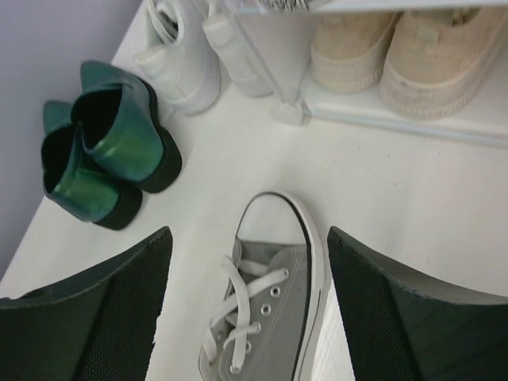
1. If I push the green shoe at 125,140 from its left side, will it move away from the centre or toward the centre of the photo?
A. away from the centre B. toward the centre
B
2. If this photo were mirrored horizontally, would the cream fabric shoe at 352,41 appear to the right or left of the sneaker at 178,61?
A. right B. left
B
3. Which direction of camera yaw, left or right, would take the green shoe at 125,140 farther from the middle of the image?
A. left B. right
B
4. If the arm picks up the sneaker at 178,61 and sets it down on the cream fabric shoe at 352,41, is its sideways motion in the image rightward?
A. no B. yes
B
